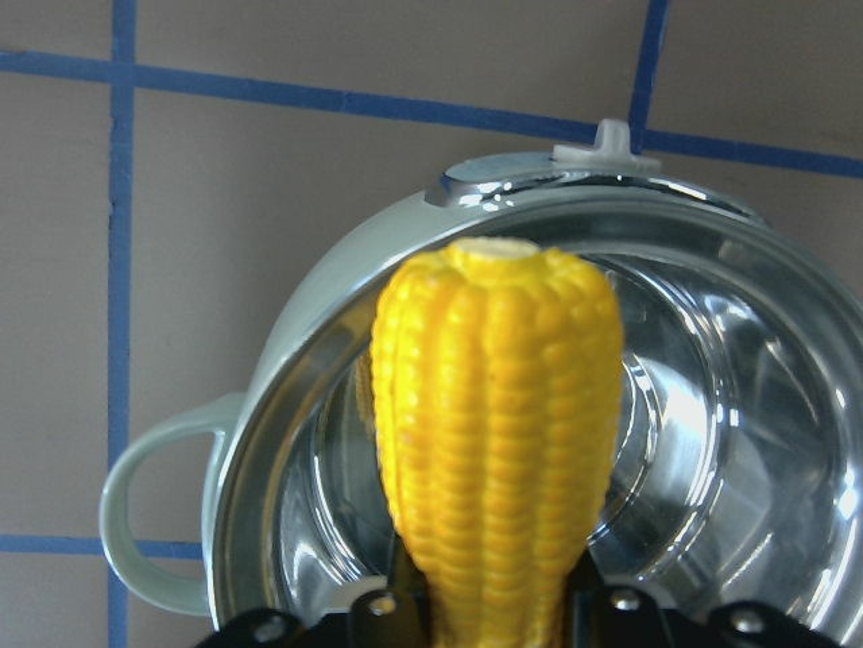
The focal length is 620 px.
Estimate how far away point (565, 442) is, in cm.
11.1
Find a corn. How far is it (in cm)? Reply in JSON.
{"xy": [499, 331], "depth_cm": 10.4}
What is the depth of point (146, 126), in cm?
28.4
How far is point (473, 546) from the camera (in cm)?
11.9
